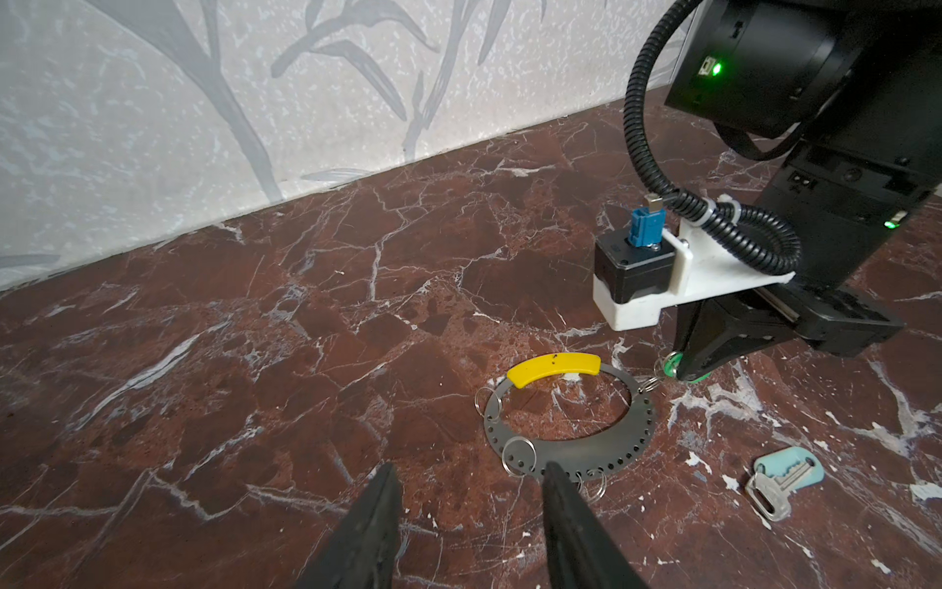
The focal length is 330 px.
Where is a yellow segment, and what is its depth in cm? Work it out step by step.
Location: (564, 362)
Opposite edges: (507, 376), (600, 359)
Size in the image = √((600 − 507)² + (376 − 359)²) = 95 px
True size ≈ 8.3 cm
Distance = focal length × true size ÷ size in the image = 330 × 8.3 ÷ 95 = 28.8 cm
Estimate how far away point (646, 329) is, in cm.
30.9
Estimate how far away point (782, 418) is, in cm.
25.7
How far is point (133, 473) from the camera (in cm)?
24.4
